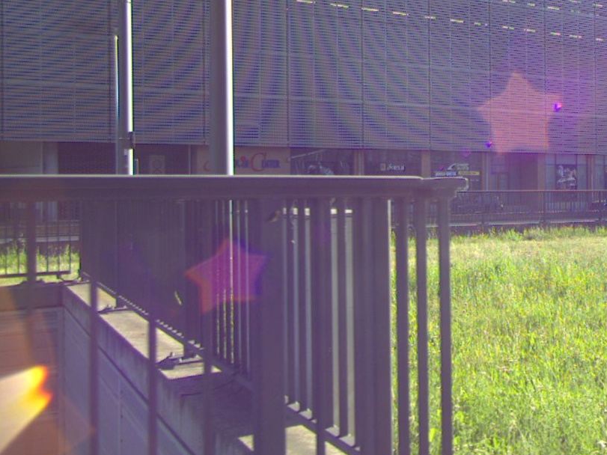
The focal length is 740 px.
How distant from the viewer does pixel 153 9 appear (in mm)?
45367

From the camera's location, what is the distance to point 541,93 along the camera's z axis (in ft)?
184

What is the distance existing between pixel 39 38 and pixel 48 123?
4.48 meters

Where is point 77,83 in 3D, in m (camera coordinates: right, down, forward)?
(-12.56, -7.90, 43.64)

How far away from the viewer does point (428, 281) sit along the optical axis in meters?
10.0

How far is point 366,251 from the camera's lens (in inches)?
90.9

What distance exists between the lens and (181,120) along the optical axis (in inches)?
1782

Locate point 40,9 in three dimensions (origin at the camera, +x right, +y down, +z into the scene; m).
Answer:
(-14.16, -11.53, 42.23)

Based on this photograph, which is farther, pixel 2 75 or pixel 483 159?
pixel 483 159

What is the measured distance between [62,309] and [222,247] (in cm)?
572

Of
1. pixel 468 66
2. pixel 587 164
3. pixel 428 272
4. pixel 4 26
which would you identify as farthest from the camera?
pixel 587 164

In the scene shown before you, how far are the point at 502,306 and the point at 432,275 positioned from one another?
2.38m

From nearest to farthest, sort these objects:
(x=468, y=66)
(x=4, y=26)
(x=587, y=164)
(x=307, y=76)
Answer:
1. (x=4, y=26)
2. (x=307, y=76)
3. (x=468, y=66)
4. (x=587, y=164)

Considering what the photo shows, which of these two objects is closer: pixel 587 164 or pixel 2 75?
pixel 2 75

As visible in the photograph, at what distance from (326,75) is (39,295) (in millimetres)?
41283

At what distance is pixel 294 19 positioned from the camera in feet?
156

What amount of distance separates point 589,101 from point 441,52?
14887 mm

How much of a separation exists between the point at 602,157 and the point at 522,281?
54175 mm

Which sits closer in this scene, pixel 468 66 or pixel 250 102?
pixel 250 102

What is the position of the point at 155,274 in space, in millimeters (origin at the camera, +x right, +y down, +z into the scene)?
(-982, 295, 5238)

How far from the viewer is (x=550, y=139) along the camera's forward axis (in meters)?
56.6

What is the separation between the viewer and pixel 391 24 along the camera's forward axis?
50.2 m

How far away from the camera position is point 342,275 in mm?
3440
